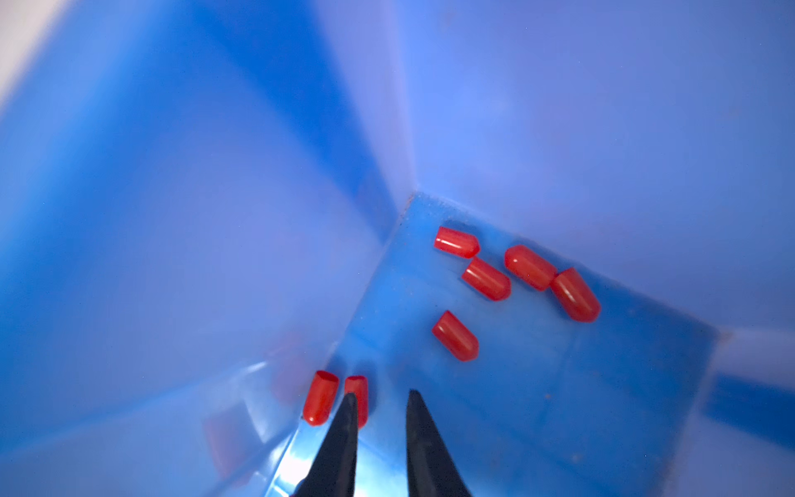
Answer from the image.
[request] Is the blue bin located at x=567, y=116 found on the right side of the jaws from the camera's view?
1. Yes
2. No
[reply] 1.
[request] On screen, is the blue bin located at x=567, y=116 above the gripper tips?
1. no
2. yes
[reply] 2.
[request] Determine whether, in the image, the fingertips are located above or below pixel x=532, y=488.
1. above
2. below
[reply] 1.
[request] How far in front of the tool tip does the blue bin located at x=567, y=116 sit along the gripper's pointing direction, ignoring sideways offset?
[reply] 10 mm
